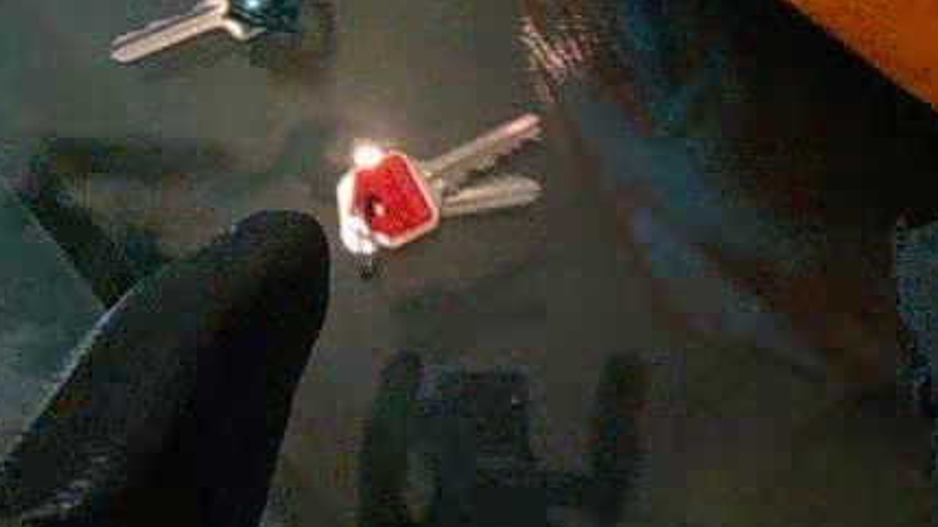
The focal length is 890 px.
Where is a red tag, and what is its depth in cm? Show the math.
Pixel: (399, 206)
Edge pixels: (374, 168), (411, 240)
Apparent size = sqrt((411 - 374)**2 + (240 - 168)**2) = 81 px
Real size ~ 1.7 cm
Distance from the camera = focal length * real size / apparent size = 890 * 1.7 / 81 = 18.7 cm
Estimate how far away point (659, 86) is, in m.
0.202
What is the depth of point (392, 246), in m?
0.186
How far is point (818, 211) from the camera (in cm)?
19.6
